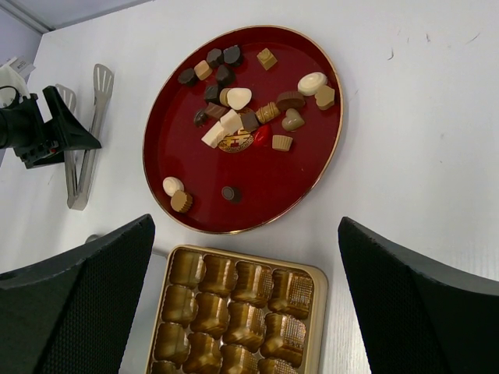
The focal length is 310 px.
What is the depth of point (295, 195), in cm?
37.1
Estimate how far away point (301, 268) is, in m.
0.295
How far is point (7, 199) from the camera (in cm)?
64.8
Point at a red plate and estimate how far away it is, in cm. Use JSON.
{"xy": [273, 179], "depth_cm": 39.0}
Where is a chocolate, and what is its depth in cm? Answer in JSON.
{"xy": [232, 54], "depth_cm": 45.3}
